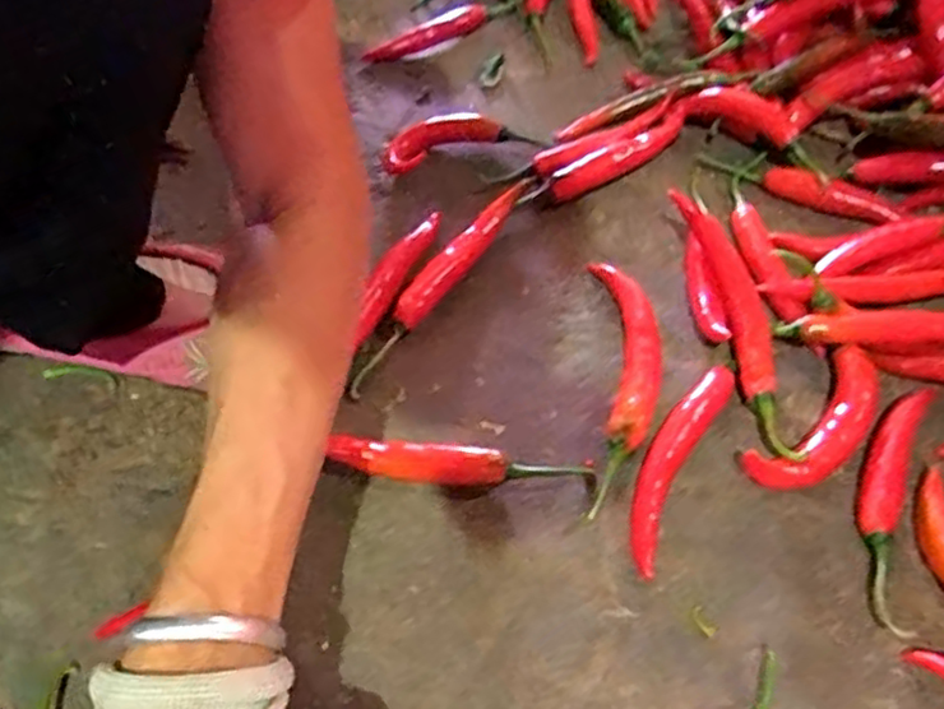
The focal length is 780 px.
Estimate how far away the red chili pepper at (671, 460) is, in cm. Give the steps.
Endpoints: (725, 366), (637, 571)
Real size ≈ 11.7 cm
Apparent size = √((725 − 637)² + (571 − 366)²) = 223 px
Distance from the camera = focal length × real size / apparent size = 780 × 11.7 / 223 = 40.9 cm
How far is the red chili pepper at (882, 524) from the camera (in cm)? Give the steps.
Endpoints: (919, 388), (901, 638)
Real size ≈ 12.6 cm
Apparent size = √((919 − 901)² + (638 − 388)²) = 251 px
Distance from the camera = focal length × real size / apparent size = 780 × 12.6 / 251 = 39.2 cm
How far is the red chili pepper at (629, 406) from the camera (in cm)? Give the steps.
Endpoints: (595, 262), (595, 515)
Real size ≈ 14.4 cm
Apparent size = 515 − 262 = 253 px
Distance from the camera = focal length × real size / apparent size = 780 × 14.4 / 253 = 44.4 cm
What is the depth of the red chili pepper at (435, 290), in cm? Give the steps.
Endpoints: (527, 179), (348, 387)
Real size ≈ 17.4 cm
Apparent size = √((527 − 348)² + (387 − 179)²) = 274 px
Distance from the camera = focal length × real size / apparent size = 780 × 17.4 / 274 = 49.5 cm
